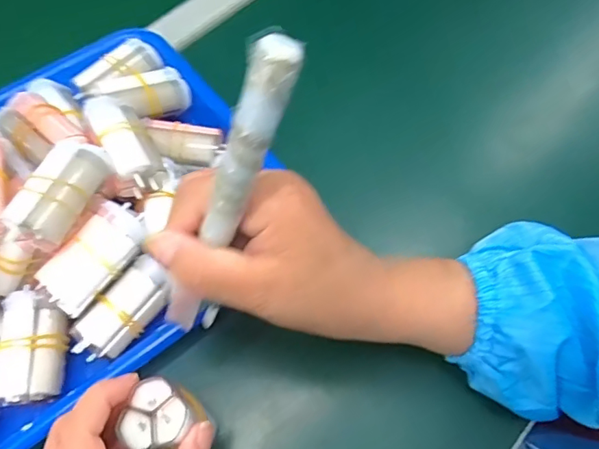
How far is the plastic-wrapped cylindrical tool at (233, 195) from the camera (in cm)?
22.3
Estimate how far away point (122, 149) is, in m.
0.324
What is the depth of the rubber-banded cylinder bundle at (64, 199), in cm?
29.3
